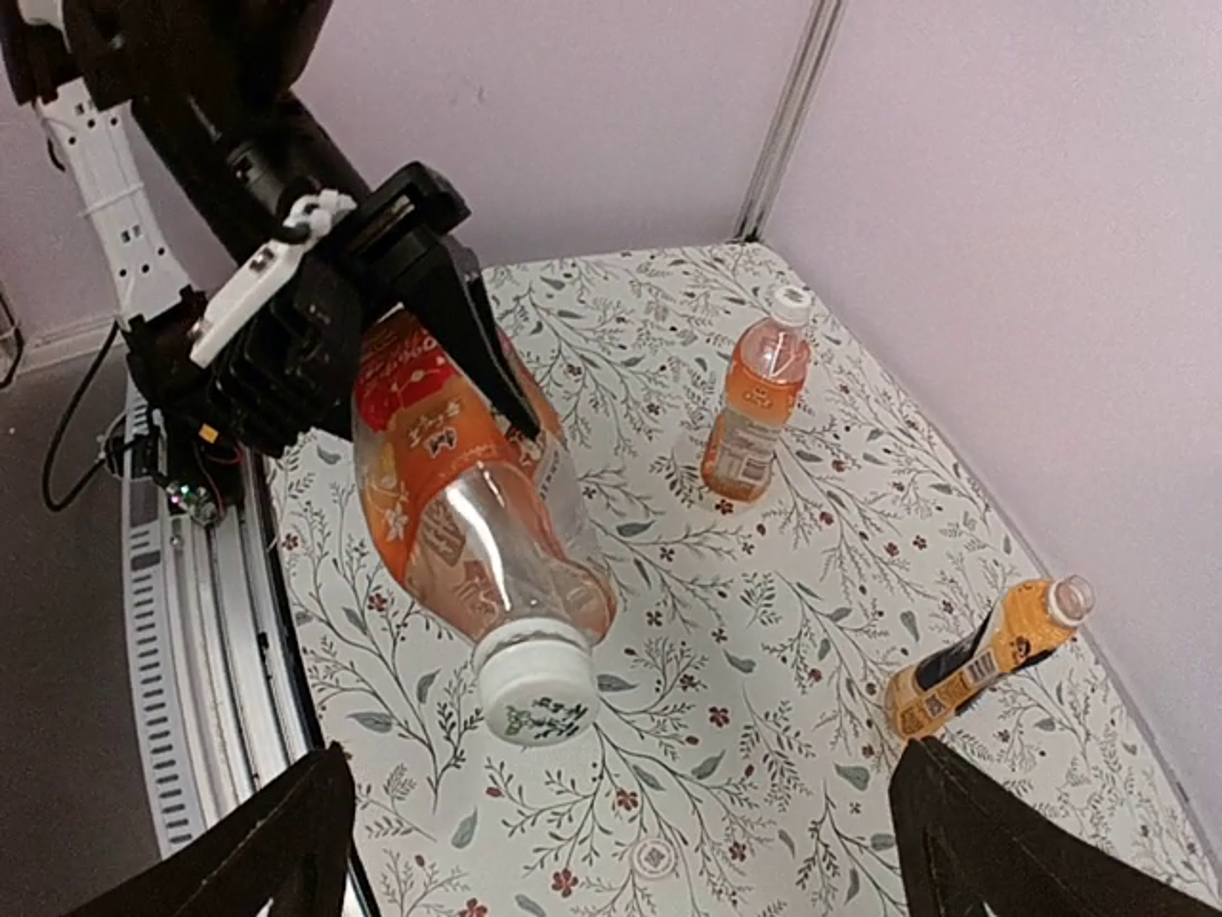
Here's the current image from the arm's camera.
Which of these two is further from the camera: the white cap at [537, 682], the bottle at [1041, 612]? Return JSON. Answer: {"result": "bottle"}
Check whether the width of the white cap at [537, 682] is under 5 cm. Return JSON. Answer: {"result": true}
how far apart the white cap at [537, 682] and the bottle at [1041, 612]
Report lengths in centimetres. Return JSON. Answer: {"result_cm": 34.2}
